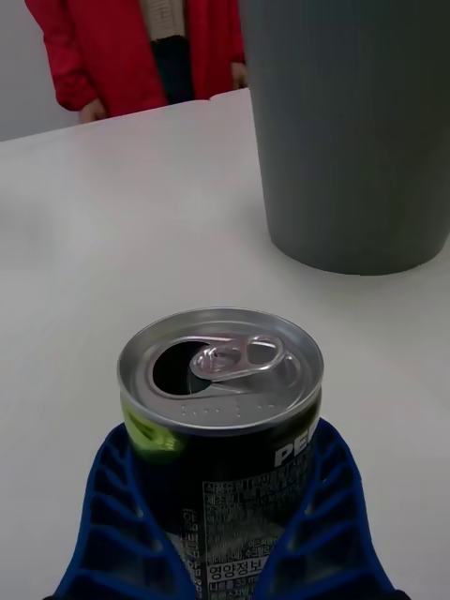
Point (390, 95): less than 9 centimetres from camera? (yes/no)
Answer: No.
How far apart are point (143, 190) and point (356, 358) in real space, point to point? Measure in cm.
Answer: 33.6 centimetres.
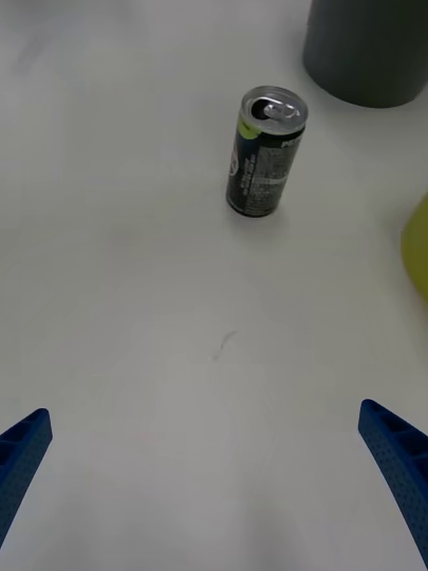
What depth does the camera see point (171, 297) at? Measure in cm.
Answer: 33.7 centimetres.
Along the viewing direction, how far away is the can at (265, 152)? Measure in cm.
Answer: 32.2 centimetres.
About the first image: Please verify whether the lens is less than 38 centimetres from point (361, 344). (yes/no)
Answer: Yes.
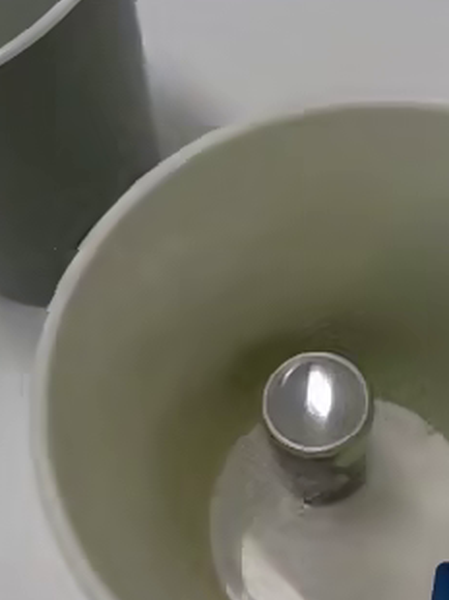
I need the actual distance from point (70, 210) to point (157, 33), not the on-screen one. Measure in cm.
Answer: 25.5 centimetres.
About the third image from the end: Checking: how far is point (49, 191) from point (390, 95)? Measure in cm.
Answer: 41.6 centimetres.
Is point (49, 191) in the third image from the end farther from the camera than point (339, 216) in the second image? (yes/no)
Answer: Yes.
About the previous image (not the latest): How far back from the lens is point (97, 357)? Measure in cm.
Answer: 30.3 centimetres.
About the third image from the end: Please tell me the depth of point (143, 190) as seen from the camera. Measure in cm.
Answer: 45.3 centimetres.
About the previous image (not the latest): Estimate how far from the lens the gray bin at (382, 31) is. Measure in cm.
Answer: 41.5 centimetres.
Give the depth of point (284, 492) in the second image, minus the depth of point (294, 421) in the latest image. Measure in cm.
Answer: -7.2 centimetres.
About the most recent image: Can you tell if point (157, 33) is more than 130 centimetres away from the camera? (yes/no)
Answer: No.
